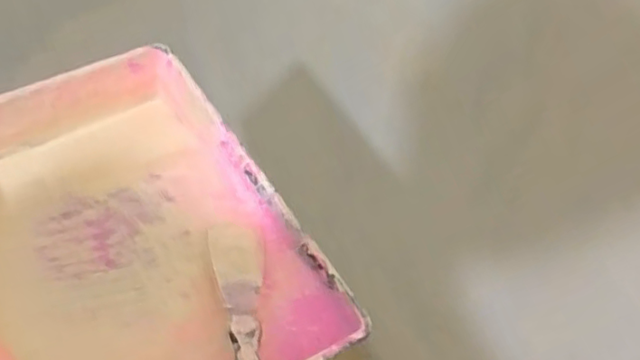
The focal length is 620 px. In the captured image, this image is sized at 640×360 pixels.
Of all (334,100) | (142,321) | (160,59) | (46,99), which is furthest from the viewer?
(334,100)

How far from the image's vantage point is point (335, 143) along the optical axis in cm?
108.2

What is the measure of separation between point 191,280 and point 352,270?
2.211ft

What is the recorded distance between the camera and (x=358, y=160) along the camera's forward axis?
107.5 cm

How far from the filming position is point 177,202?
0.574 m

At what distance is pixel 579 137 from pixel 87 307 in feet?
1.719

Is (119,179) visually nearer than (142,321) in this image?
No

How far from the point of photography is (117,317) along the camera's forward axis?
1.593ft

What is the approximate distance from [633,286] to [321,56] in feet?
1.752

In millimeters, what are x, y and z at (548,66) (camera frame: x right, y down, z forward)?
(233, -116, 697)

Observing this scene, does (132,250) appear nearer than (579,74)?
Yes

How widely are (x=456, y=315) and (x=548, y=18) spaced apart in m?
0.560

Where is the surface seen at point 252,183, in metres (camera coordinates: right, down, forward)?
(-0.063, 0.003, 0.566)

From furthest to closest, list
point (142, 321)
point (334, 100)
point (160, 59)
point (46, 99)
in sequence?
point (334, 100), point (160, 59), point (46, 99), point (142, 321)

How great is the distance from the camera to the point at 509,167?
2.581 ft

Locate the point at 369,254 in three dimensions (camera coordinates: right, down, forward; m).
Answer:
(0.085, 0.136, 1.135)

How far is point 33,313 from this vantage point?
0.473 metres

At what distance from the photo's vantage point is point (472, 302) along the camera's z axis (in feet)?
3.434

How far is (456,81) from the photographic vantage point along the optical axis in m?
0.830

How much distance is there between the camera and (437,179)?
96.1 centimetres

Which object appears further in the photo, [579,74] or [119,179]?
[579,74]

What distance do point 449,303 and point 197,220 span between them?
2.075 ft

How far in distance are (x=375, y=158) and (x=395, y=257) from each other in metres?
0.182
